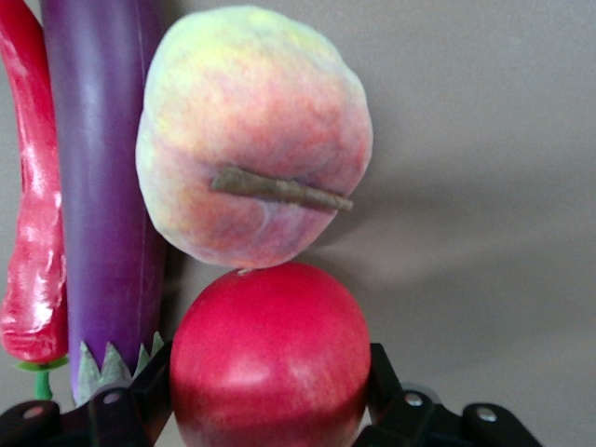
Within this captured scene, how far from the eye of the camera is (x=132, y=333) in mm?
144

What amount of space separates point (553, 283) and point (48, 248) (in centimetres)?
22.6

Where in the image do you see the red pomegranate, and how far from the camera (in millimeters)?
(271, 364), 106 millimeters

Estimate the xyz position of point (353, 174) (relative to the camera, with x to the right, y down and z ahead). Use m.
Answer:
(0.017, -0.016, 0.115)

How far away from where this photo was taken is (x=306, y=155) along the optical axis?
9.8 cm

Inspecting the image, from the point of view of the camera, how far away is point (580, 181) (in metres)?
0.160

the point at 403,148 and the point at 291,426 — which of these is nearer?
the point at 291,426

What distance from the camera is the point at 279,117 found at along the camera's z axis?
0.088m

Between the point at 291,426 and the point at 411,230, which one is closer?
the point at 291,426

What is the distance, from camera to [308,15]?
0.497ft

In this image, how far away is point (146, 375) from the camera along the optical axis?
0.124 m

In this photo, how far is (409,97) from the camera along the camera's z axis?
156 mm

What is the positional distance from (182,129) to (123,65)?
52mm

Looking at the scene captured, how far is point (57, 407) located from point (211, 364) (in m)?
0.047

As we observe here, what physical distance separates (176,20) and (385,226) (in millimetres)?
128

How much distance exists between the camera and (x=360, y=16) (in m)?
0.151

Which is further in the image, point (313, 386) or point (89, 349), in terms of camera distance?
point (89, 349)

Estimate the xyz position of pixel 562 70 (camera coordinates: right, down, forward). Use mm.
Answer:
(112, -66, 152)
